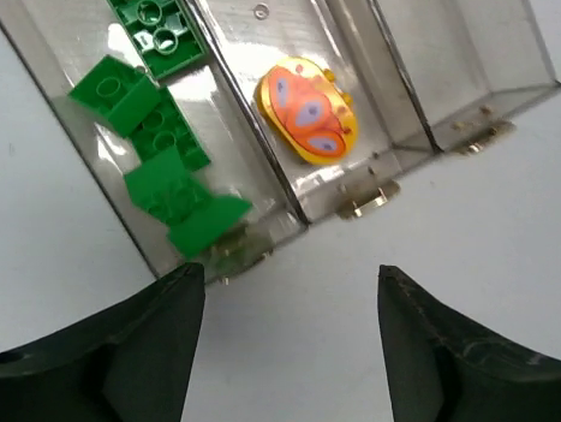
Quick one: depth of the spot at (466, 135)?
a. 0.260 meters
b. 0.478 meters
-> a
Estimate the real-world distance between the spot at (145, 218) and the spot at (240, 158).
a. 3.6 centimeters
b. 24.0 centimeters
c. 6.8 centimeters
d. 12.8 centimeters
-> c
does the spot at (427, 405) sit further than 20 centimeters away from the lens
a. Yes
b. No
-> b
